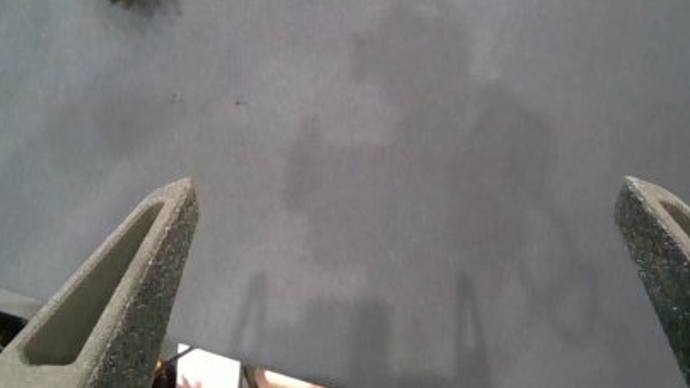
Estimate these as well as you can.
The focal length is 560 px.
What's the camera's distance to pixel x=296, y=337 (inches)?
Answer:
~10.6 in
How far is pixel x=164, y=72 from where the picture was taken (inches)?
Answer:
~11.3 in
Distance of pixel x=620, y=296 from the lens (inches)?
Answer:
~10.9 in
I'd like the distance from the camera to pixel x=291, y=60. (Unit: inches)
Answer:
~11.4 in
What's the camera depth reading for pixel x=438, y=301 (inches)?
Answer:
~10.8 in
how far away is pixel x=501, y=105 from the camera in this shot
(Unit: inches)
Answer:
~11.4 in
